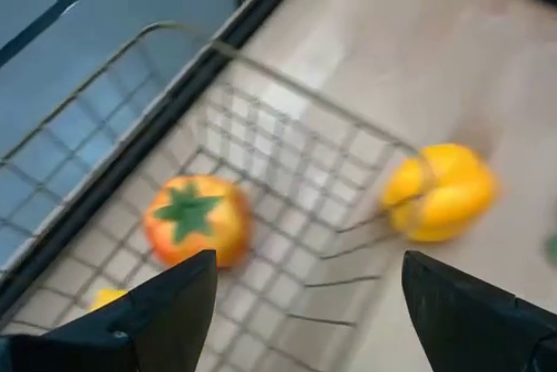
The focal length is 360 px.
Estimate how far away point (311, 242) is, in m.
0.322
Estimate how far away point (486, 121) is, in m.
0.381
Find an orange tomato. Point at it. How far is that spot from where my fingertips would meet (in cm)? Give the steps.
Where the fingertips would meet: at (314, 264), depth ≈ 11.0 cm
Orange tomato: at (195, 219), depth ≈ 25.7 cm
Forward = object depth - fingertip depth = 25.7 - 11.0 = 14.7 cm
Right of the fingertips ≈ -7.2 cm
Down from the fingertips ≈ -0.7 cm
Distance = √(forward² + right² + down²) = √(14.7² + (-7.2)² + (-0.7)²) = 16.4 cm
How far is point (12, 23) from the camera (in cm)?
142.0
